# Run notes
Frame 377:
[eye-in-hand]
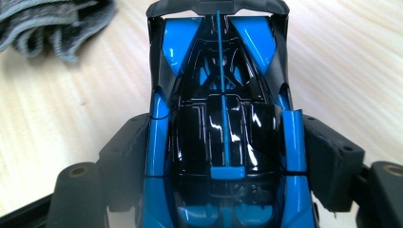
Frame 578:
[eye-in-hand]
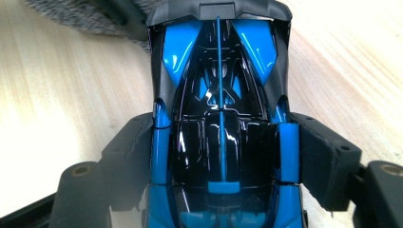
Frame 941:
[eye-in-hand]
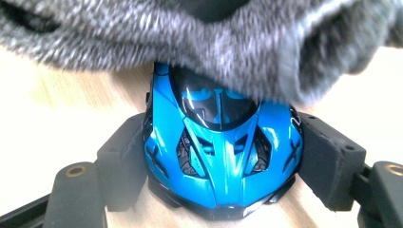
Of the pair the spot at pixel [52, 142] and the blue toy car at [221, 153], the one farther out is the spot at pixel [52, 142].
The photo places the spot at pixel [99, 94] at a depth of 0.126 meters.
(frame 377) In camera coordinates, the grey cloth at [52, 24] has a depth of 0.153 meters.
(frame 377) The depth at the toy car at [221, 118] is 0.076 meters.
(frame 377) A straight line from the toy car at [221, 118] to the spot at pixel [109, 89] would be 0.116 meters long.
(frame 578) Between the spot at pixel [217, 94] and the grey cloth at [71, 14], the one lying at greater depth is the grey cloth at [71, 14].
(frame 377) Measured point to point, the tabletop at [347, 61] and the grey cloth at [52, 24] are 0.219 meters apart.
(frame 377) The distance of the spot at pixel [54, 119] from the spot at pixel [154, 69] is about 0.116 meters.
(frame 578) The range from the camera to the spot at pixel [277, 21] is 0.086 meters.
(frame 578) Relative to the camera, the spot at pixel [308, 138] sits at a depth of 0.073 meters.
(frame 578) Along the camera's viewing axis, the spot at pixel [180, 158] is 0.077 meters out.
